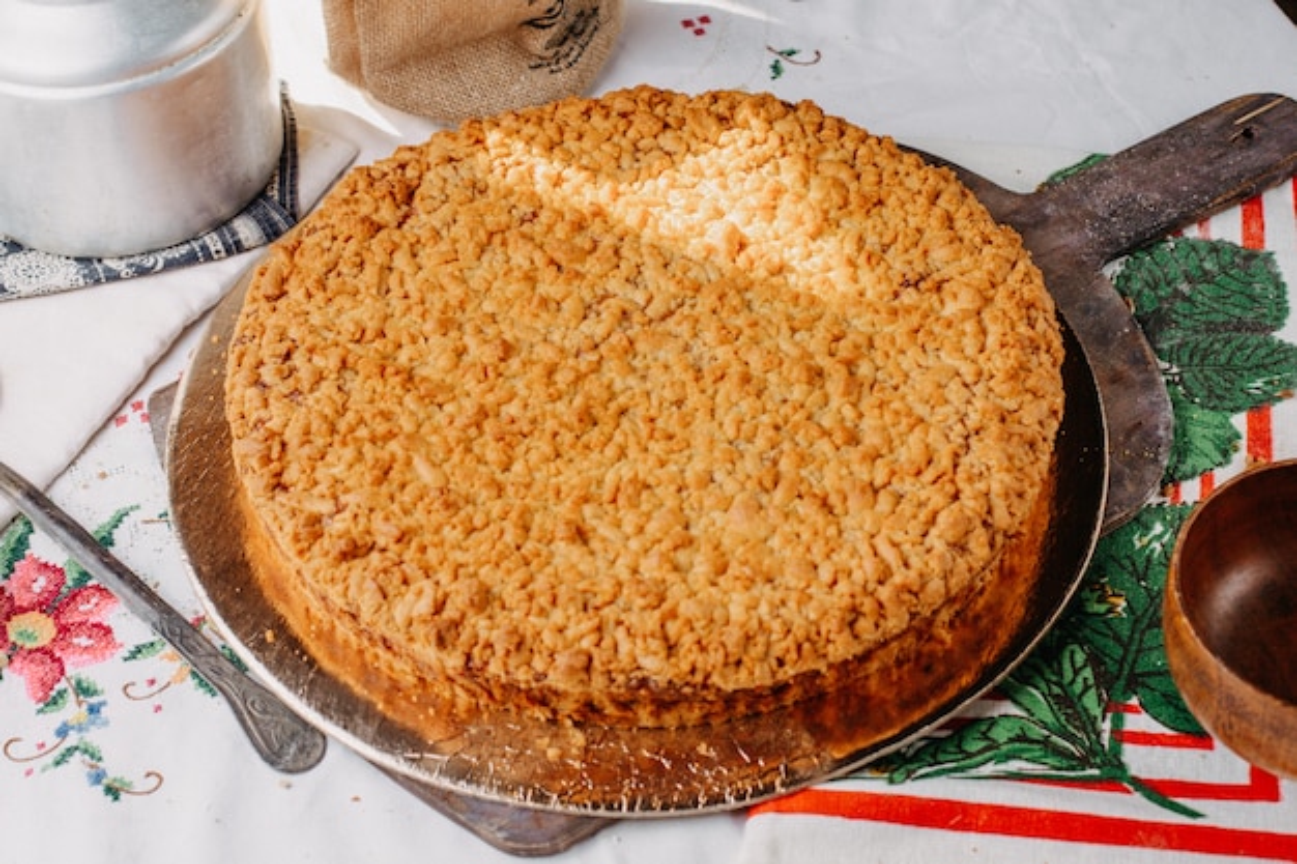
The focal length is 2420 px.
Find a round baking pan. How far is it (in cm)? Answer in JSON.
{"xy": [624, 753], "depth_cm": 73.3}
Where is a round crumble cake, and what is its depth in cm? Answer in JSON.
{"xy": [643, 411], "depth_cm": 77.7}
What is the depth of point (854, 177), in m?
0.852
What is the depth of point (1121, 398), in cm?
84.3
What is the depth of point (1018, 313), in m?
0.801
